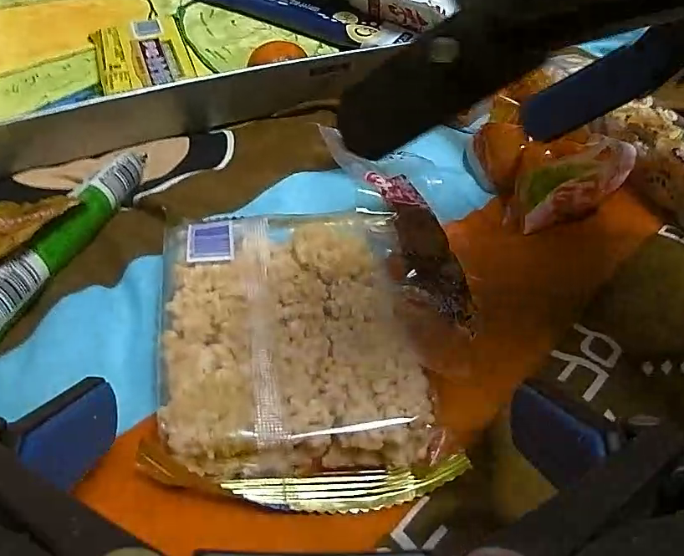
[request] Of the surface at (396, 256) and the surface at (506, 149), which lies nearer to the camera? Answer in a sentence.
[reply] In this photo, of the surface at (396, 256) and the surface at (506, 149), the one closer to the camera is the surface at (396, 256).
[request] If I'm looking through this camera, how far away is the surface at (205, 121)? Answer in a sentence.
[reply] Seen from the camera, the surface at (205, 121) lies at a depth of 29.3 centimeters.
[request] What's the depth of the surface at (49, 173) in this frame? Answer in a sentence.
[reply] The distance from the camera to the surface at (49, 173) is 26.4 centimeters.
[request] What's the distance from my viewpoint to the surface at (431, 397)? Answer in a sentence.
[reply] The camera is separated from the surface at (431, 397) by 16.4 centimeters.
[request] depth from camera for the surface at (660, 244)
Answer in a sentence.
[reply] The surface at (660, 244) appears at a camera distance of 23.1 centimeters.
